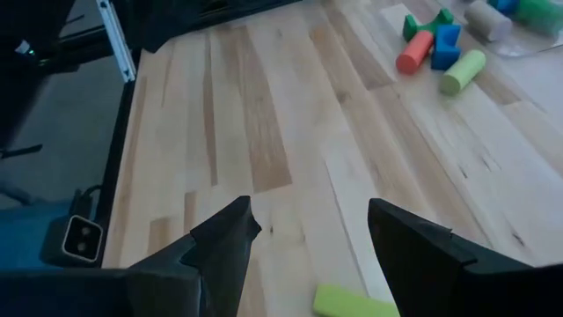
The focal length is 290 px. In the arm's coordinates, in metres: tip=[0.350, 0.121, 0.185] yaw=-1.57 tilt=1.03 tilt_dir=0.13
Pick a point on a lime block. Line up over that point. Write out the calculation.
Lime block: pixel (345, 302)
Going straight down, the gripper lands at: (341, 301)
Gap right in the picture ≈ 0.003 m
Gap up in the picture ≈ 0.000 m
Picture right, in the arm's axes = (cos(yaw), sin(yaw)) = (cos(-1.57), sin(-1.57)) = (0.001, -1.000)
Picture up, in the arm's axes = (-sin(yaw), cos(yaw)) = (1.000, 0.001)
Move = gap right * picture right + gap up * picture up = 0.003 * (0.001, -1.000) + 0.000 * (1.000, 0.001) = (0.000, -0.003) m
New position = tip + move = (0.350, 0.121) + (0.000, -0.003) = (0.350, 0.118) m
Distance to move = sqrt(0.000^2 + (-0.003)^2) = 0.003 m
Lined up already (within 0.02 m)? 0.003 < 0.02, so yes
